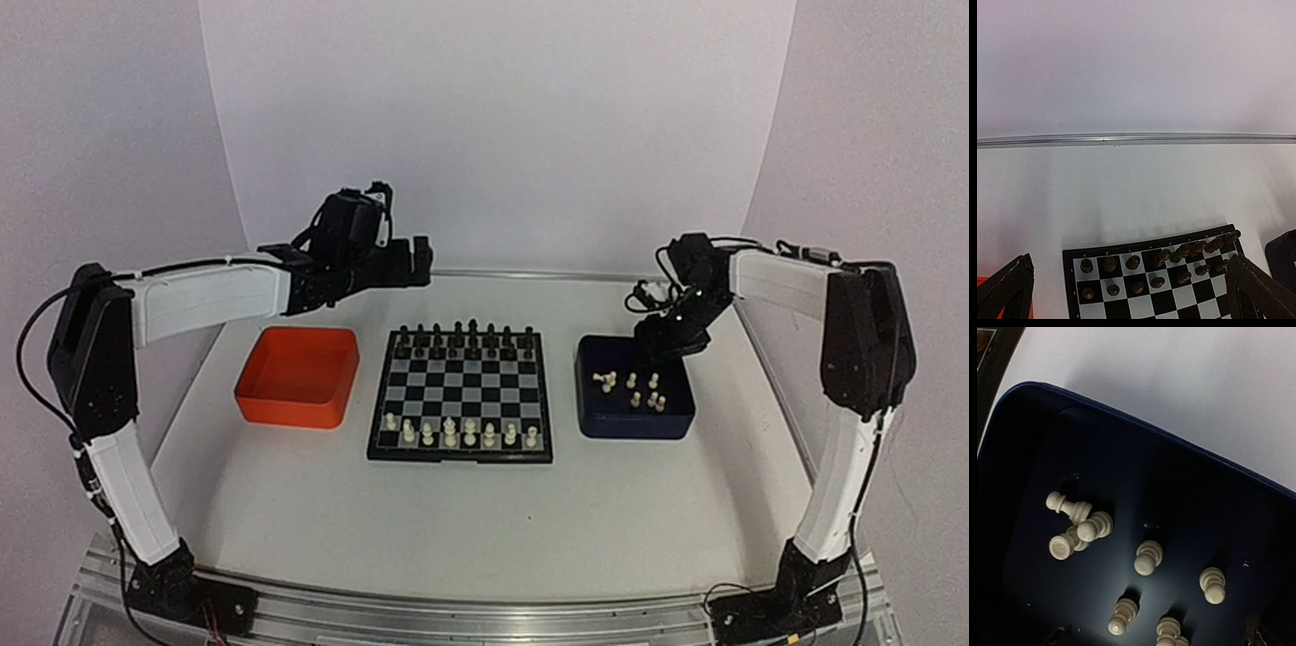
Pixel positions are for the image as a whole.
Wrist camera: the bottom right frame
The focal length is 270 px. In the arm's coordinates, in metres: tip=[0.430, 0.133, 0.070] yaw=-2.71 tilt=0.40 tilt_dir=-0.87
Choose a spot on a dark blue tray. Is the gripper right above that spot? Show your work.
Dark blue tray: at (1227, 496)
Where the gripper would land: (1170, 579)
Error right in the image ≈ 0.034 m
Error up in the image ≈ 0.053 m
Image right, in the arm's axes = (cos(yaw), sin(yaw)) = (cos(-2.71), sin(-2.71)) = (-0.908, -0.418)
Image up, in the arm's axes = (-sin(yaw), cos(yaw)) = (0.418, -0.908)
Move = error right · image right + error up · image up = 0.034 · (-0.908, -0.418) + 0.053 · (0.418, -0.908) = (-0.009, -0.062) m
Target = tip + move = (0.430, 0.133) + (-0.009, -0.062) = (0.421, 0.071) m
Length of the move = √((-0.009)² + (-0.062)²) = 0.063 m
Lined up (within 0.02 m)? 0.063 ≥ 0.02, so no
